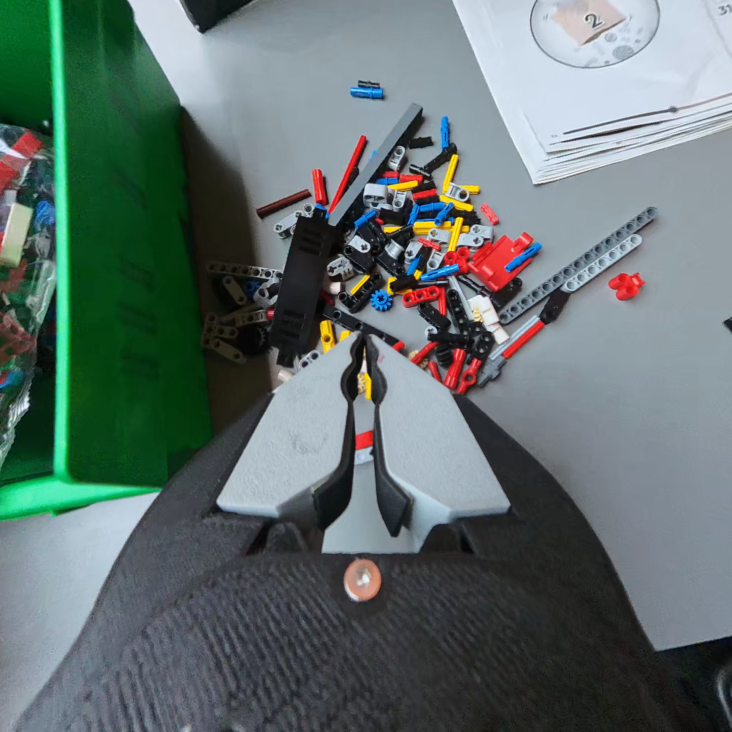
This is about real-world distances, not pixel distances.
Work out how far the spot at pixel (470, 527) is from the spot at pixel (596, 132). My estimate is 26.3 cm.
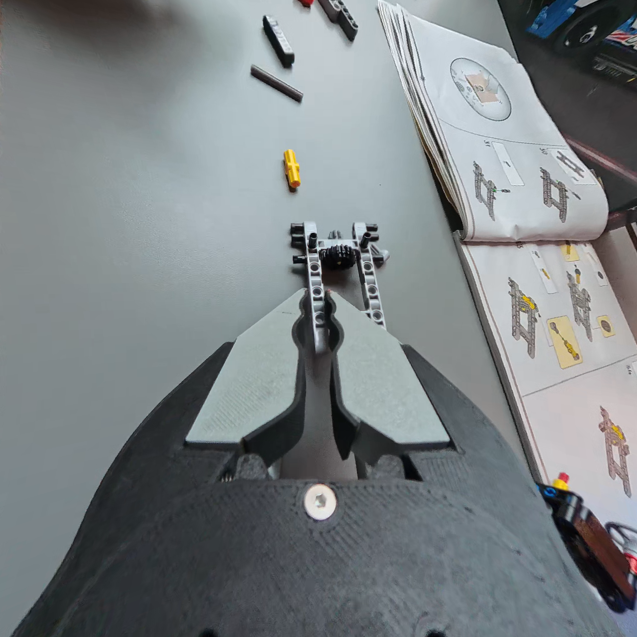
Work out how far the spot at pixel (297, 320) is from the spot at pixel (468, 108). My estimate is 31.4 cm.
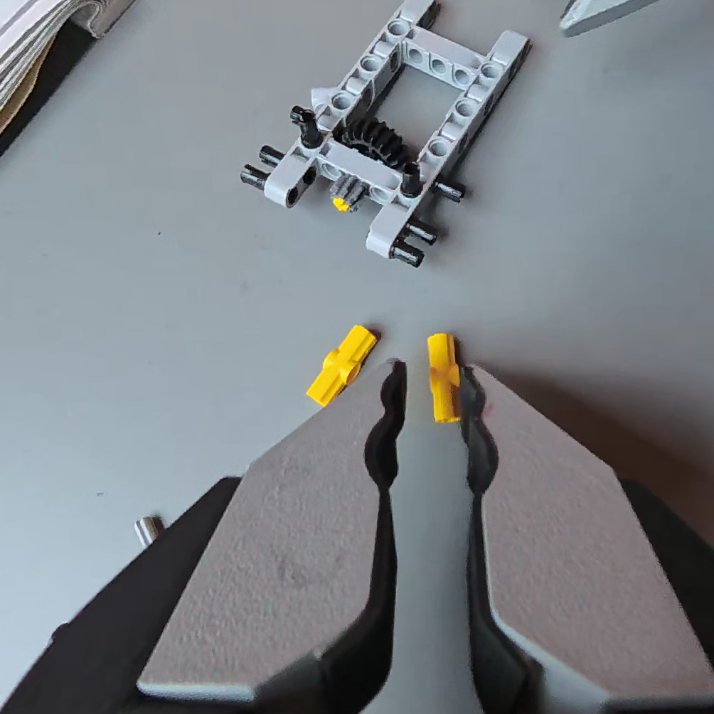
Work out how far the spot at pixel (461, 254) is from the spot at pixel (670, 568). My estimate is 11.8 cm.
